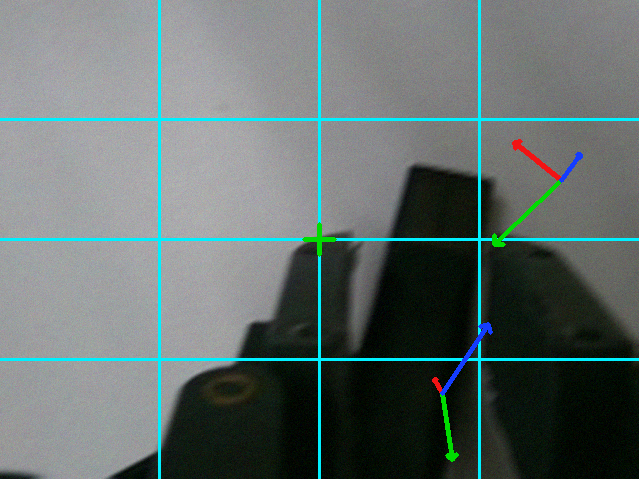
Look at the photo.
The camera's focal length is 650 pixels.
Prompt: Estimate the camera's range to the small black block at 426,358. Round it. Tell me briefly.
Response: 9 cm, roughly.

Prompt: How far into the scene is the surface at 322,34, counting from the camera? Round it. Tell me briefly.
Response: Its depth is about 14 cm.

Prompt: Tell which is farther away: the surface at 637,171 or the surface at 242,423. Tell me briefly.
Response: I think the surface at 637,171.

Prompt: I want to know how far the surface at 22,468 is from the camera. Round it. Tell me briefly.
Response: That's 12 cm.

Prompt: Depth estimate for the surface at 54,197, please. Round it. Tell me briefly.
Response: Approximately 13 cm.

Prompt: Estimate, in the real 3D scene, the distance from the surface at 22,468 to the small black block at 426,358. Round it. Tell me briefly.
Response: Around 8 cm.

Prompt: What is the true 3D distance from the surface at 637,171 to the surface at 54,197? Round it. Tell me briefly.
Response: About 12 cm.

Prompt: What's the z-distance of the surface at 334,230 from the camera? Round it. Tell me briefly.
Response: Roughly 12 cm from the viewpoint.

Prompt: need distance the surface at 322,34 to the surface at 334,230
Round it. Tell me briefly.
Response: Approximately 4 cm.

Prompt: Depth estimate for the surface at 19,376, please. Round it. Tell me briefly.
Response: Close to 12 cm.

